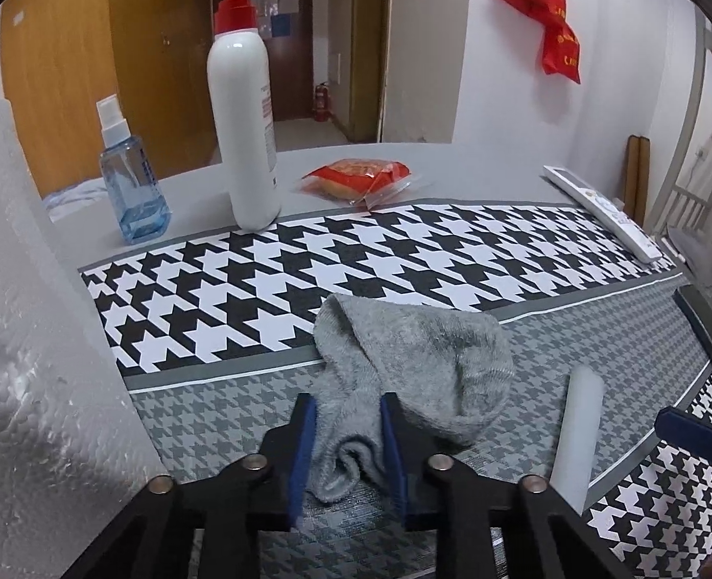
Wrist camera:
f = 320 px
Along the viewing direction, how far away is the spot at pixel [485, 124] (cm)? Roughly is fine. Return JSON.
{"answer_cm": 111}
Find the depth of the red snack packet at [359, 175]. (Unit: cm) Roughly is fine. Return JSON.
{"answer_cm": 24}
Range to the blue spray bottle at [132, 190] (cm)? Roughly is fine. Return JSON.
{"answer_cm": 19}
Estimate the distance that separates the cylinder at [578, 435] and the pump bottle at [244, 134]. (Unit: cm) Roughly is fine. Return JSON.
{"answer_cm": 24}
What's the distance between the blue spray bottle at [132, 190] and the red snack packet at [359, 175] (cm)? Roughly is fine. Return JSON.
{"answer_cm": 18}
